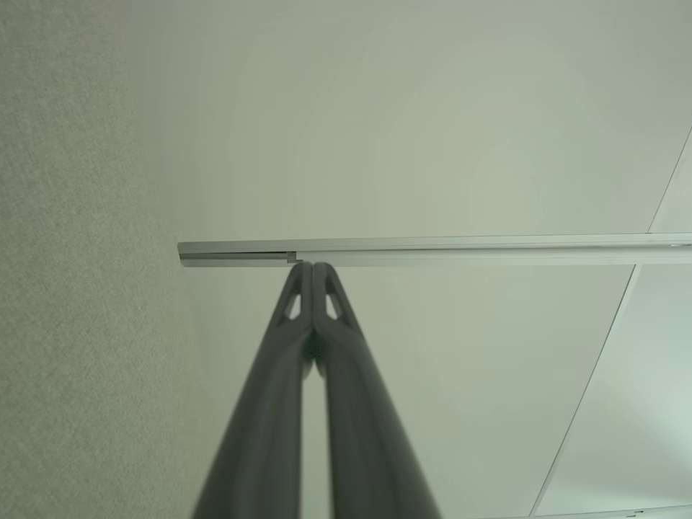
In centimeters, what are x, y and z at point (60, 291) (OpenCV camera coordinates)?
(-17.1, 2.0, 19.8)

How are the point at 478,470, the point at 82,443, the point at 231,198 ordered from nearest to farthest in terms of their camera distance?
the point at 82,443 → the point at 231,198 → the point at 478,470

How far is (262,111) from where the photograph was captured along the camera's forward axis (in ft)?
1.957

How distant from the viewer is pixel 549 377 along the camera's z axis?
87.0 centimetres

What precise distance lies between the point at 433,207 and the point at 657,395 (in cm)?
76.5

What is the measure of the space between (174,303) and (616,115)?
0.780 m

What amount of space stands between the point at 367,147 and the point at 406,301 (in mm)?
326

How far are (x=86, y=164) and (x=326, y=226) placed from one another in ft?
1.630

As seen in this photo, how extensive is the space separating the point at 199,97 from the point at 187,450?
534 millimetres

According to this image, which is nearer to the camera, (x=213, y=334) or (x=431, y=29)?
(x=431, y=29)

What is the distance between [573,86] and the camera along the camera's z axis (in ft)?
2.034

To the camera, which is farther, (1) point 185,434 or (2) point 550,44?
(2) point 550,44

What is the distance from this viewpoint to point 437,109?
0.620 m

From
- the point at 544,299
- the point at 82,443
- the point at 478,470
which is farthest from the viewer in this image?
the point at 478,470

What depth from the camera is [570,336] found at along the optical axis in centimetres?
81.7

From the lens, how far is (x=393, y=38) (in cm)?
56.4

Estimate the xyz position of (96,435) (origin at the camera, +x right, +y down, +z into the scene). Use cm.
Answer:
(-16.9, 11.9, 22.6)

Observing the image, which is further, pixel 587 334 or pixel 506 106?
pixel 587 334

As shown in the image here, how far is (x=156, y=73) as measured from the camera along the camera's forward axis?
0.551 m

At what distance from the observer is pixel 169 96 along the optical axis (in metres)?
0.573

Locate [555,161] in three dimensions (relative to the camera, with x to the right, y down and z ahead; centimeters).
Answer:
(38.8, -18.3, 67.2)

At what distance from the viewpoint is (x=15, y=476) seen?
16.3 cm

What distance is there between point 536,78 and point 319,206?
436 millimetres
